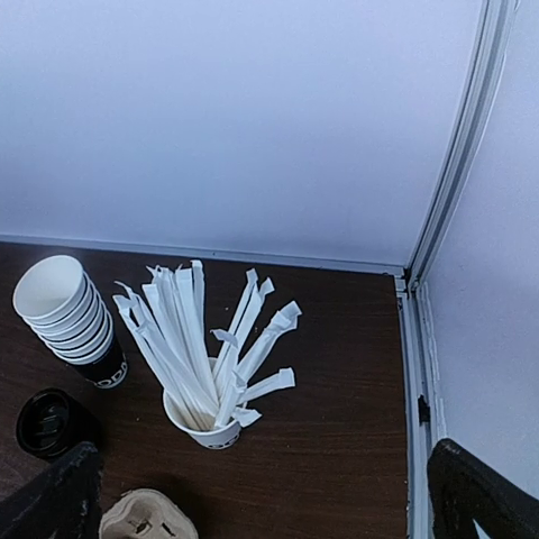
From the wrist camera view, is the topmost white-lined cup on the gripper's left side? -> Yes
